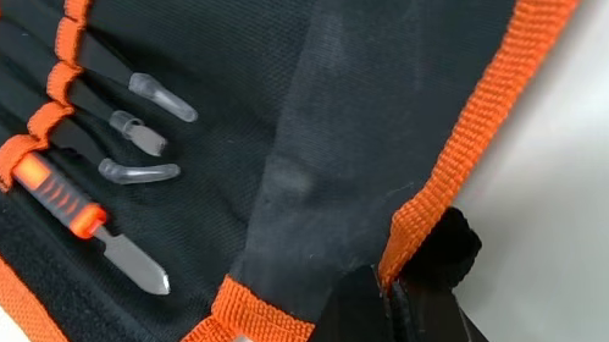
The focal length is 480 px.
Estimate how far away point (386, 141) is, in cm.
9.7
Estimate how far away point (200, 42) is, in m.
0.122
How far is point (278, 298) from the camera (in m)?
0.109
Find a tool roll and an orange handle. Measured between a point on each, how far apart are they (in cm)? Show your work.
Tool roll: pixel (200, 128), depth ~ 13.1 cm
Orange handle: pixel (38, 176), depth ~ 14.5 cm
Difference across the image ~ 5.5 cm
Depth difference = 14.5 - 13.1 = 1.4 cm
Straight-line distance = sqrt(difference across the image**2 + depth difference**2) = sqrt(5.5**2 + 1.4**2) = 5.7 cm
